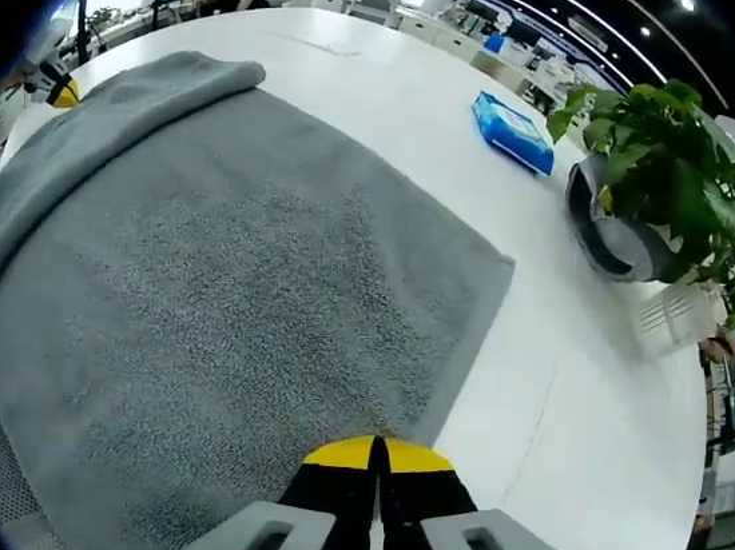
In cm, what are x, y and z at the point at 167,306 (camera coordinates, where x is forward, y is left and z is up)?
(11.1, 9.6, -1.3)

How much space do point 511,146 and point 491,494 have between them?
370mm

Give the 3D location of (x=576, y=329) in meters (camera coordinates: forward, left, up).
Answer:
(0.192, -0.181, -0.042)

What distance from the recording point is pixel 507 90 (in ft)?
2.197

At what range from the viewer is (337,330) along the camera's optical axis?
132 mm

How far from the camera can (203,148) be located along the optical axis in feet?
0.547

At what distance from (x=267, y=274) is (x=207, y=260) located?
0.110 ft

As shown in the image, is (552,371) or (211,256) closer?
(211,256)

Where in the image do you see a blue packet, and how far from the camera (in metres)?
[513, 131], 0.297 metres

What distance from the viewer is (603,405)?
0.161m

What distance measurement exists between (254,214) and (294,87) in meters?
0.204

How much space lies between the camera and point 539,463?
0.395ft

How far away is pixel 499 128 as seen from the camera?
300mm

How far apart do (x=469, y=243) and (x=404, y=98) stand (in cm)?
24.4

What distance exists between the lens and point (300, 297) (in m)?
0.135

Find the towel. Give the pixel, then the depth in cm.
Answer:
(202, 299), 11.9 cm

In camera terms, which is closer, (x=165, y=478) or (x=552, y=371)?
(x=165, y=478)

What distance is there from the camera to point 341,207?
0.172 m

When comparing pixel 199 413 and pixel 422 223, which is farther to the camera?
pixel 422 223
